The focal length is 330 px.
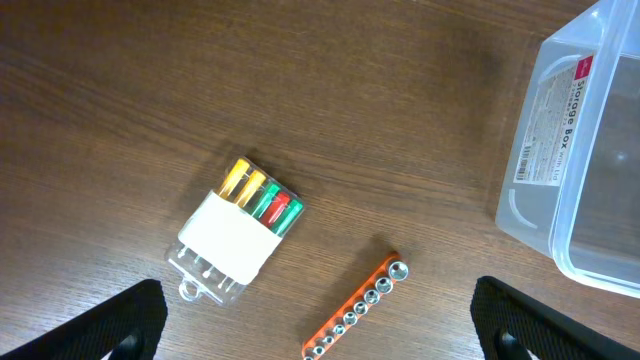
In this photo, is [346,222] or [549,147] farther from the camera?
[346,222]

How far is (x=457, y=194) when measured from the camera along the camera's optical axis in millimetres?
275

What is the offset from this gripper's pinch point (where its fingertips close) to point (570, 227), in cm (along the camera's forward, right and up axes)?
(8.1, 13.8, 0.8)

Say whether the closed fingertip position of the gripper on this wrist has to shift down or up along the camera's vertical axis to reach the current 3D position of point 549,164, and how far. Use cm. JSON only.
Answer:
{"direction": "up", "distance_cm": 4.4}

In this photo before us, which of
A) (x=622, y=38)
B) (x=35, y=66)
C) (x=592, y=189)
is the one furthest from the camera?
(x=35, y=66)

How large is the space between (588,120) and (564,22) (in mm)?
142

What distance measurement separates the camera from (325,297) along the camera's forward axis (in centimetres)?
28.5

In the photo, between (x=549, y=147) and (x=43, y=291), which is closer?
(x=549, y=147)

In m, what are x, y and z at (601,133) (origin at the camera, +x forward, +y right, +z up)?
(0.267, 0.233, 0.039)

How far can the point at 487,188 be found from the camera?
0.273 meters

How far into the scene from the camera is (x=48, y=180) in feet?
0.971

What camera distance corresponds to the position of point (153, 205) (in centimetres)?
29.1

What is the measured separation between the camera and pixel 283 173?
0.282 meters

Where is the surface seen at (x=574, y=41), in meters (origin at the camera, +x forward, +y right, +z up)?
(0.216, 0.170, 0.094)

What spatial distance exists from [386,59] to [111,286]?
0.320m

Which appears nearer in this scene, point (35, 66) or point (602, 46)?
point (602, 46)

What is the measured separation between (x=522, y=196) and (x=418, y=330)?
0.467 ft

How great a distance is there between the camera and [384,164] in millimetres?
277

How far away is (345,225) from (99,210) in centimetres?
22.4

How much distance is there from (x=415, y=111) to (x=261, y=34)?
0.148 m

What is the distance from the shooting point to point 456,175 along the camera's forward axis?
27.4cm

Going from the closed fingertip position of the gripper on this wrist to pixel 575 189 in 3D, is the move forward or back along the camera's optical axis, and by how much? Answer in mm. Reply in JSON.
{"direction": "forward", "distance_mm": 81}

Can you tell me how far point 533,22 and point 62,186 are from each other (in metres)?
0.436

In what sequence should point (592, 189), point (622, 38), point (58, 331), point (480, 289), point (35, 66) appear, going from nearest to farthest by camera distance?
1. point (58, 331)
2. point (480, 289)
3. point (622, 38)
4. point (592, 189)
5. point (35, 66)

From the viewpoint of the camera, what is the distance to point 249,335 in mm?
291

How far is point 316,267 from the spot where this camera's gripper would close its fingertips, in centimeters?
19.4

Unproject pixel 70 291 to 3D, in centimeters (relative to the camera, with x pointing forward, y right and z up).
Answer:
(29.9, -23.4, -10.3)
